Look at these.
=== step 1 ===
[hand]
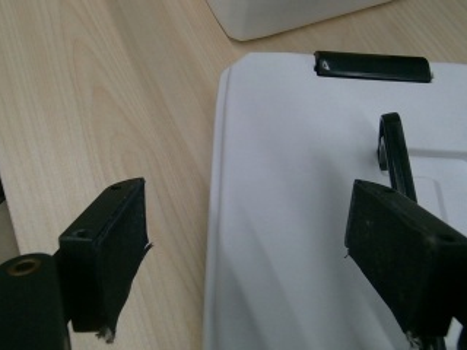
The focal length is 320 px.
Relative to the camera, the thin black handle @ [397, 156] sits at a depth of 12.6 centimeters.
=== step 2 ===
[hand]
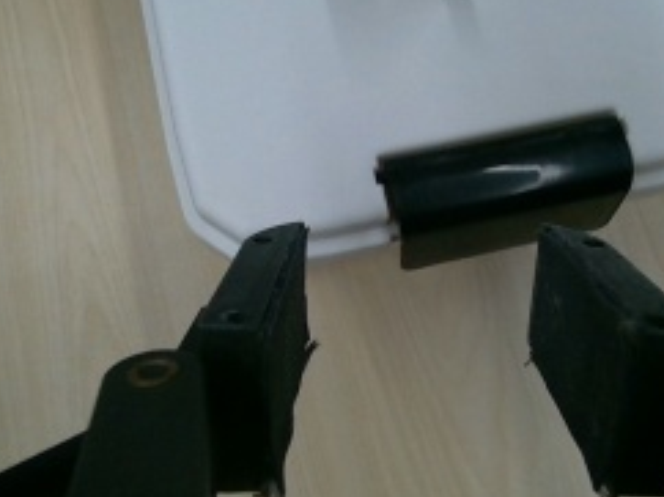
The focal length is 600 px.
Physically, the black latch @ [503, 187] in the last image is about 6.8 centimeters in length.
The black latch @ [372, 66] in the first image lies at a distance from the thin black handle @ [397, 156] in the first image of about 8.7 centimeters.
